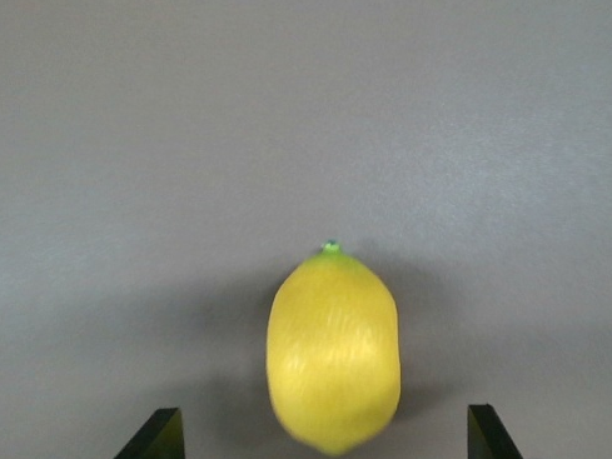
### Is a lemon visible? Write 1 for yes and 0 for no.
1

